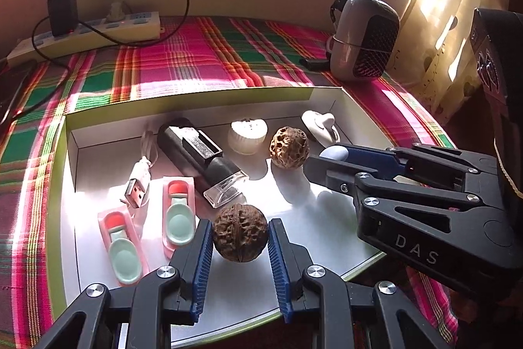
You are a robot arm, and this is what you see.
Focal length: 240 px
[request] If a flashlight at the power strip were aimed straight at the round walnut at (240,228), which way across the photo would its beam point, right or left?
[reply] right
[request] If a robot mixed up left and right and fetched what it thought was the left one of the round walnut and the power strip in this image, which would it bring, the round walnut or the power strip?
[reply] the round walnut
